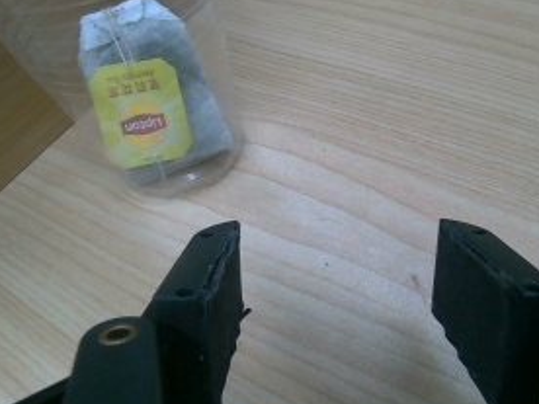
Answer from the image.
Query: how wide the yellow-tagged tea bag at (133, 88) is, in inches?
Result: 1.1 inches
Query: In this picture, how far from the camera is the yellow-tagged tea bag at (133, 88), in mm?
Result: 137 millimetres
